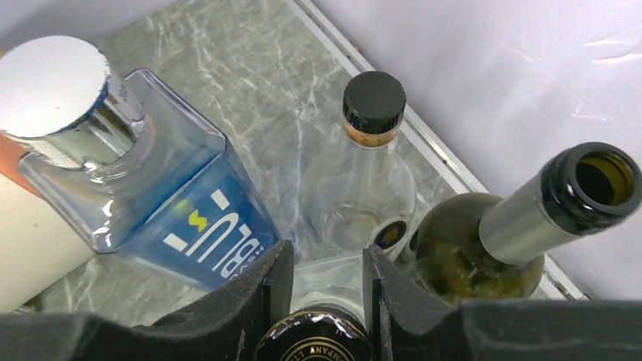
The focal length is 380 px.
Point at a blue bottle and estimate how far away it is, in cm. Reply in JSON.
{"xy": [129, 164], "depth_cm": 12.2}
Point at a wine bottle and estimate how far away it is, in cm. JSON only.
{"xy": [481, 240], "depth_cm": 18.0}
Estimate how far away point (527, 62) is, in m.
0.319
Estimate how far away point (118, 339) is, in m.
0.042
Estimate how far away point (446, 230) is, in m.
0.203
